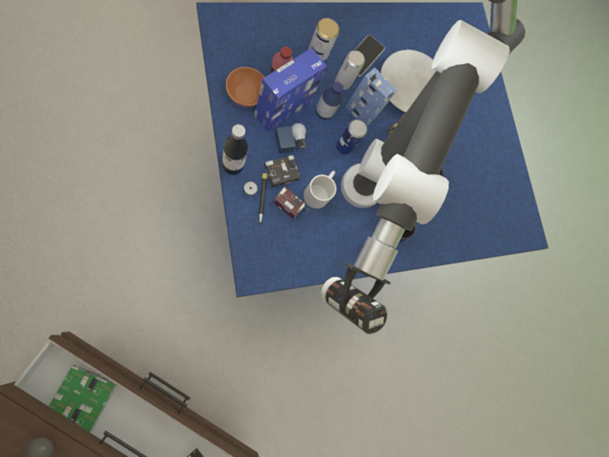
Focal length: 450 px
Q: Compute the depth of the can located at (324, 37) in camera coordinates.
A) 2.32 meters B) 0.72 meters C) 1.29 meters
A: C
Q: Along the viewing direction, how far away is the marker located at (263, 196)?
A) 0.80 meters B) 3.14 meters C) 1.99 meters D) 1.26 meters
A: D
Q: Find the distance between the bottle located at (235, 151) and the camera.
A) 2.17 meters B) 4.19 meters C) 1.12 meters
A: C
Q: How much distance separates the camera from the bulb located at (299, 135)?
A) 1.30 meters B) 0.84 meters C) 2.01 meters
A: A
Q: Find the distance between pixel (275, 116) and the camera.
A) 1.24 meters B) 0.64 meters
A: A
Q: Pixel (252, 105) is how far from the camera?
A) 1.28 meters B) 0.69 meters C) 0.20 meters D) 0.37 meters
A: A
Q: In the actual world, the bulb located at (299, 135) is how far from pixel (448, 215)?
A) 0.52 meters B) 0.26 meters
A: A
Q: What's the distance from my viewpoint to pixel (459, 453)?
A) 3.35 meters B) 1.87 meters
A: B
